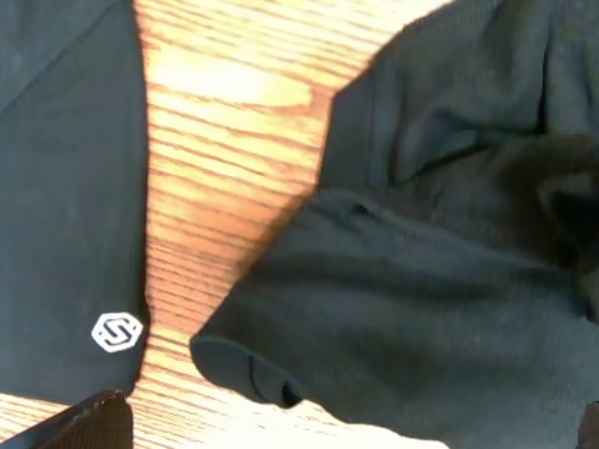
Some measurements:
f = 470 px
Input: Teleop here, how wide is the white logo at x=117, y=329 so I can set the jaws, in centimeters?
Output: 1.9 cm or so.
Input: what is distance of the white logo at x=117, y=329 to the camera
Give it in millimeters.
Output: Depth: 206 mm.
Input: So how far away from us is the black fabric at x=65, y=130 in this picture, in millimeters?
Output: About 205 mm from the camera.
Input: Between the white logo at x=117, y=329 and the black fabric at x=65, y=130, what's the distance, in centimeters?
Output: About 9.1 cm apart.
